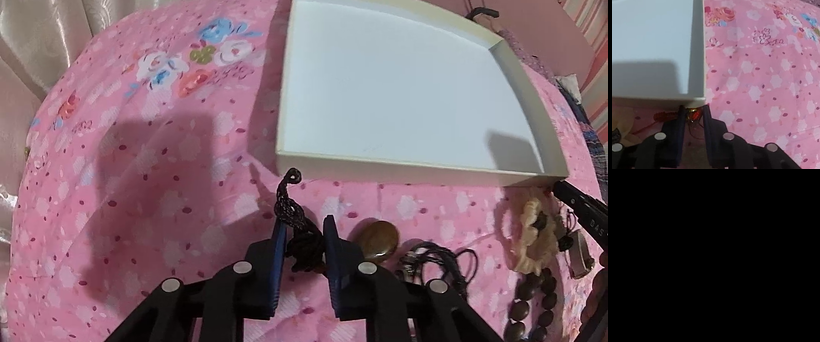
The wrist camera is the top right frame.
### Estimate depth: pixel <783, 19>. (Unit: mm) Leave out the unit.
204

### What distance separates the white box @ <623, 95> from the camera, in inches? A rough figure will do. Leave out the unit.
4

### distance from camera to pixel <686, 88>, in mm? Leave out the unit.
148

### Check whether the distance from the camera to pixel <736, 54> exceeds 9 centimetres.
Yes.

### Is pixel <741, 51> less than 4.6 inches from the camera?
No.

